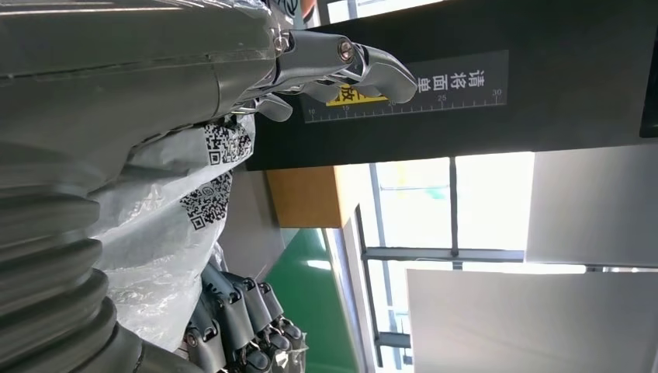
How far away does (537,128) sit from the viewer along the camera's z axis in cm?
30.0

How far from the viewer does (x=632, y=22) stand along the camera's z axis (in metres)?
0.26

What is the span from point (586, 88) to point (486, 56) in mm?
86

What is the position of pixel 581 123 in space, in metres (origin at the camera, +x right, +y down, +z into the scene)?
(0.220, -0.053, 0.289)

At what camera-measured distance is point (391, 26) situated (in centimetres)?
30.0

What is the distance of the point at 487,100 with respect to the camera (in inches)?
11.93

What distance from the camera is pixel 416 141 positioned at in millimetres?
335

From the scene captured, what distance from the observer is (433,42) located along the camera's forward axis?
29.6 cm

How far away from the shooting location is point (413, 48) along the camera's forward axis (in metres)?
0.30

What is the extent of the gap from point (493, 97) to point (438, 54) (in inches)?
2.48

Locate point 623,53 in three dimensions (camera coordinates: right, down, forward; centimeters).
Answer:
(23.3, -10.4, 26.3)

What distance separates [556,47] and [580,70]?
0.092 ft

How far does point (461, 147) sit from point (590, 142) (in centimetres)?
10.8

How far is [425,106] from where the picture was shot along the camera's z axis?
31.9 centimetres

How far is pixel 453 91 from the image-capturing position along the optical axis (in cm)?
30.7

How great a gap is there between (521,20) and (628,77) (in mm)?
97

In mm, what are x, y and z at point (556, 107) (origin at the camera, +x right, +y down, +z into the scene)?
(199, -67, 290)
